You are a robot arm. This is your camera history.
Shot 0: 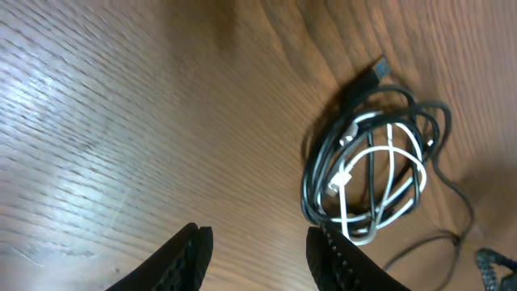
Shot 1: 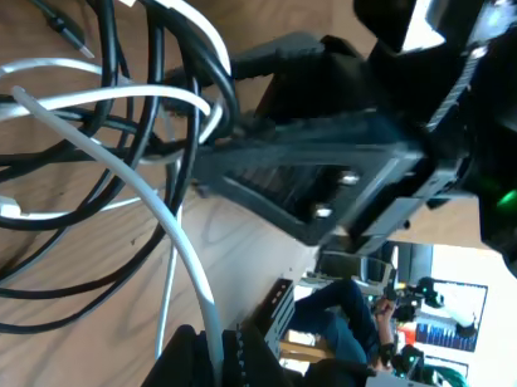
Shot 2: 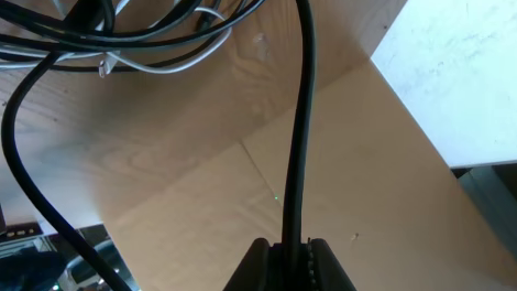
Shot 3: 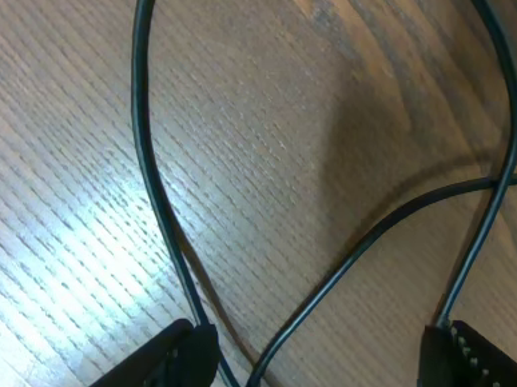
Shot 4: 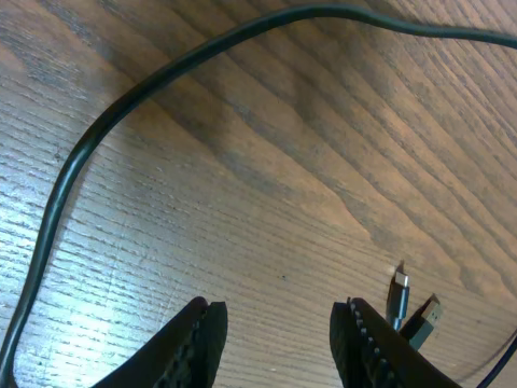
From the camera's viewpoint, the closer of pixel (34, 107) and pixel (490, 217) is pixel (34, 107).
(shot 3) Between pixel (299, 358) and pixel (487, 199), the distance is 0.11 meters.
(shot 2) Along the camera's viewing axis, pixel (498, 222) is 0.87 meters out.
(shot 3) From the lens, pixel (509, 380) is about 0.06 meters away.
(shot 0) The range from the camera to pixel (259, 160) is 0.19 meters.
